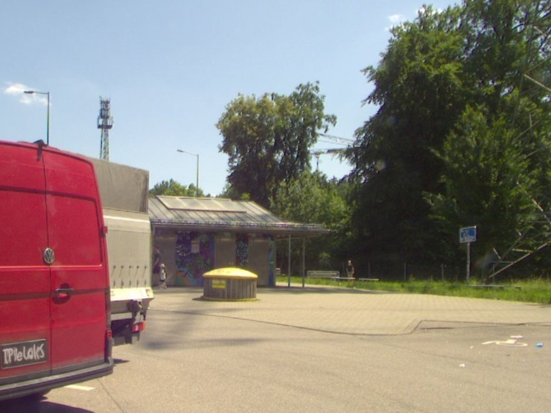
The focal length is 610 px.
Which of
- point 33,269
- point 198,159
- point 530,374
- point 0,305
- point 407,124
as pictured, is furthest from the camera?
point 198,159

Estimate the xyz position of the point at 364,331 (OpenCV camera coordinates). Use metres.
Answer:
(1.94, 2.68, 14.12)

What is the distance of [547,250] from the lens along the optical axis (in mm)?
52878

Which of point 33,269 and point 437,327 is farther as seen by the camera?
point 437,327

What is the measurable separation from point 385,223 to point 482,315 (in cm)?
3642

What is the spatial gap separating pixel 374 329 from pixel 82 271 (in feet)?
32.7

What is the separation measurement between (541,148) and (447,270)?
39.5 feet

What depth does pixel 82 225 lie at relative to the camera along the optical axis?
568 centimetres

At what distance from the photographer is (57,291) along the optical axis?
5.19 meters

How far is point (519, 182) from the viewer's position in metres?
35.6

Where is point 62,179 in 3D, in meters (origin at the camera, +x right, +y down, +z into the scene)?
(-1.98, -0.25, 5.49)

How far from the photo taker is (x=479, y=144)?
3575 cm

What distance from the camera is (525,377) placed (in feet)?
28.6

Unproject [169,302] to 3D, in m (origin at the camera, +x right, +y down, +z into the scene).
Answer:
(-3.57, 3.10, 20.29)

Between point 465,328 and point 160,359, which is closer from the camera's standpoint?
point 160,359

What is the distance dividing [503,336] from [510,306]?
27.9 feet

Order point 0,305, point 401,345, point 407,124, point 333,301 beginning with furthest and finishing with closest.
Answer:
point 407,124 → point 333,301 → point 401,345 → point 0,305

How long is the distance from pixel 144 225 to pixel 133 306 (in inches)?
48.6

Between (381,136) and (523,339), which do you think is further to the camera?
(381,136)

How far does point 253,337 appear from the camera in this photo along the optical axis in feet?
40.6

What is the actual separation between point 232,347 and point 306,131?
56109 millimetres

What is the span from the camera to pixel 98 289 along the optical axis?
229 inches

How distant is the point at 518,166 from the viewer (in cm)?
3503
